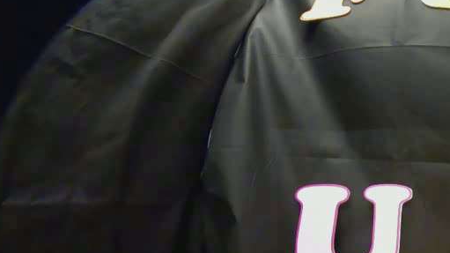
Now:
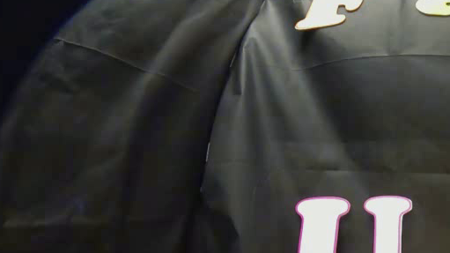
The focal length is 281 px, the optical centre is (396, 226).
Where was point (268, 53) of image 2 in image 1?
[272, 42]
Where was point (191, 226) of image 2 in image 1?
[189, 212]
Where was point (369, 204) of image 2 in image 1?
[369, 192]
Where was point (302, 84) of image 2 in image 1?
[305, 72]
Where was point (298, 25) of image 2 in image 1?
[304, 16]
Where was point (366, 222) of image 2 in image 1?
[366, 210]
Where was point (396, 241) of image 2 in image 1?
[395, 230]
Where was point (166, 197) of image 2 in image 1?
[166, 182]
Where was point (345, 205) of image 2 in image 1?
[345, 193]
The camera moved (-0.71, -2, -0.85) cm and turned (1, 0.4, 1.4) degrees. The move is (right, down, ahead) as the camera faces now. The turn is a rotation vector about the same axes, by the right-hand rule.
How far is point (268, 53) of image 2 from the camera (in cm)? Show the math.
In image 1: (272, 42)
Lens distortion: too large to triangulate
Estimated depth ≈ 71.1 cm
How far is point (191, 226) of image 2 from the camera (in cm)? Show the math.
In image 1: (189, 212)
Lens distortion: too large to triangulate
Estimated depth ≈ 58.7 cm
